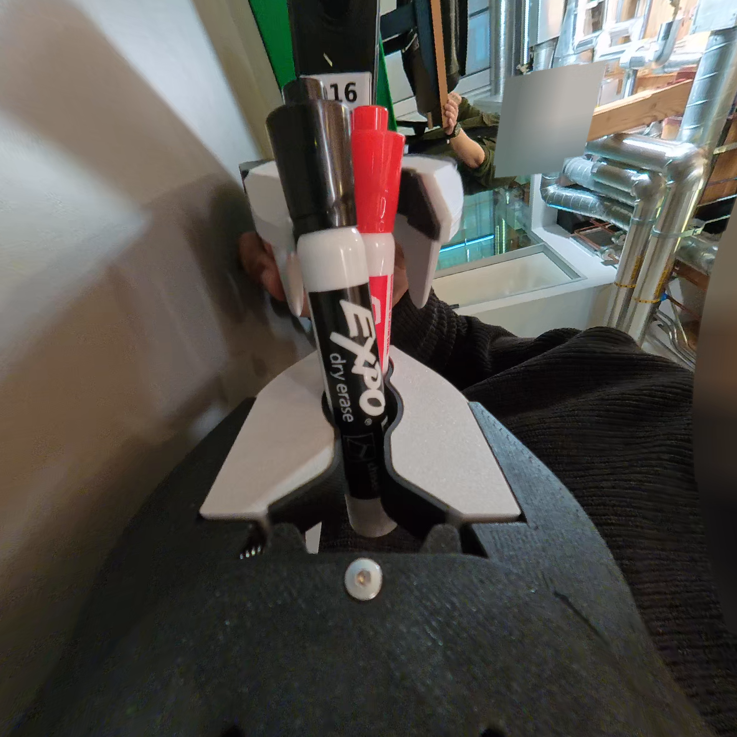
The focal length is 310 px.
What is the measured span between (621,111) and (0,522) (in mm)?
3397

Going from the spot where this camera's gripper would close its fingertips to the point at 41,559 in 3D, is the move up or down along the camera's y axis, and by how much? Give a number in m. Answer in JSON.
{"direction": "down", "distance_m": 0.051}

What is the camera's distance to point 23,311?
2.91 inches

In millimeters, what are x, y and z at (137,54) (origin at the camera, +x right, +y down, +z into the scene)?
(-94, -128, 126)

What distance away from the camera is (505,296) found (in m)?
3.097

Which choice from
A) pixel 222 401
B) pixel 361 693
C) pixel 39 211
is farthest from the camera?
pixel 222 401

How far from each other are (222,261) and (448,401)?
0.132 metres

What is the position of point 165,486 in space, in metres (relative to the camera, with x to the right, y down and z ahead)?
(-0.045, 0.026, 0.069)

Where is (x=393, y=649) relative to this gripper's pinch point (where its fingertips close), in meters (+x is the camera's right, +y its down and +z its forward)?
(0.005, 0.048, -0.102)

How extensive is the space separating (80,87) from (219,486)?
0.134 meters

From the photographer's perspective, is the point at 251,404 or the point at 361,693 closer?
the point at 361,693

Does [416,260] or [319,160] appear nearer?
[319,160]

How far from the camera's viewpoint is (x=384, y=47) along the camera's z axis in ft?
5.550

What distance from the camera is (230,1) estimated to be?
0.227 metres

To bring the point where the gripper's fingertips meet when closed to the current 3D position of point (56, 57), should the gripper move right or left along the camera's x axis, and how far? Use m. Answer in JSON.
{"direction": "left", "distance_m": 0.092}

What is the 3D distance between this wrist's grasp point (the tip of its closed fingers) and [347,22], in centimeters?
16.2

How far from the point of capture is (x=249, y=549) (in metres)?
0.060

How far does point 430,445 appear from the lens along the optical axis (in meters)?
0.079

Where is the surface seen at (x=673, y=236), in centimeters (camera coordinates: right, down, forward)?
(205.0, -88.5, 207.6)

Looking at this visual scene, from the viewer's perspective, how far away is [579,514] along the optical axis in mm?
64

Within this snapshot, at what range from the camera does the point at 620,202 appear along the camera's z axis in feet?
8.897

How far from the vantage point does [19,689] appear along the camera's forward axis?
0.201 ft

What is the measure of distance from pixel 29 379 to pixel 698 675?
32.4 cm

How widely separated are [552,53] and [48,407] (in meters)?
5.474

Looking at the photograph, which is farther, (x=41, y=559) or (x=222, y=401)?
(x=222, y=401)

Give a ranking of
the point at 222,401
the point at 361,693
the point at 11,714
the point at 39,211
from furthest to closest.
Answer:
the point at 222,401
the point at 39,211
the point at 11,714
the point at 361,693

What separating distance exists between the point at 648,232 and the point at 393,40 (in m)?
2.147
